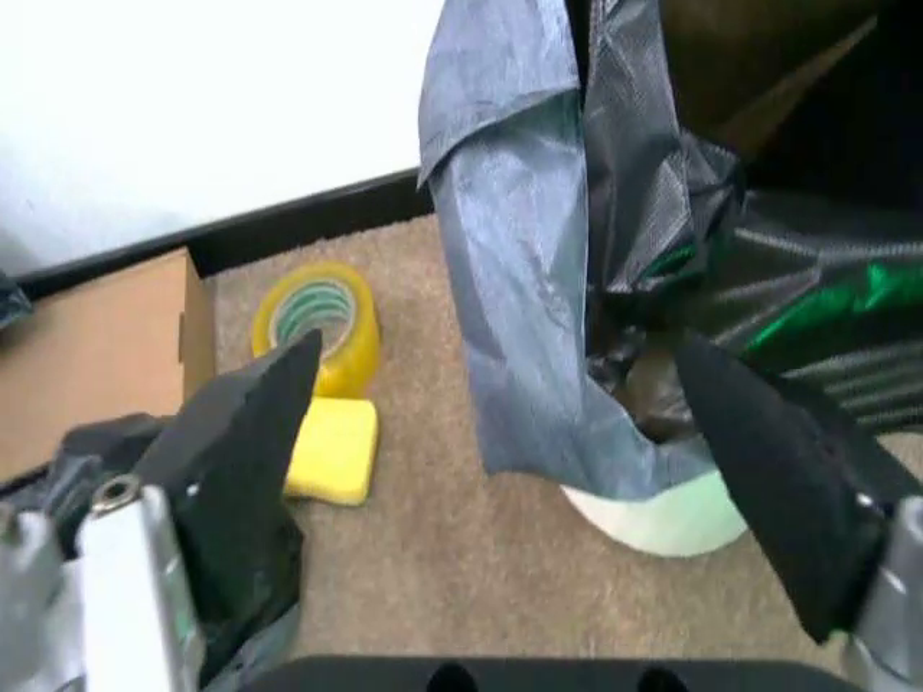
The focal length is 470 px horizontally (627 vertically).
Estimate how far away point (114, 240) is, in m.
0.521
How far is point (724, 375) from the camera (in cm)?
10.8
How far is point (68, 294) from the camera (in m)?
0.482
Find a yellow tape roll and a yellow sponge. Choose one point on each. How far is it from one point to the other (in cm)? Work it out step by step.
Yellow tape roll: pixel (325, 296), depth ≈ 50.1 cm
Yellow sponge: pixel (332, 464), depth ≈ 40.5 cm
Offset in the image plane ≈ 12.3 cm
Depth offset = 50.1 - 40.5 = 9.6 cm
Distance = sqrt(offset in the image plane^2 + depth offset^2) = sqrt(12.3^2 + 9.6^2) = 15.6 cm
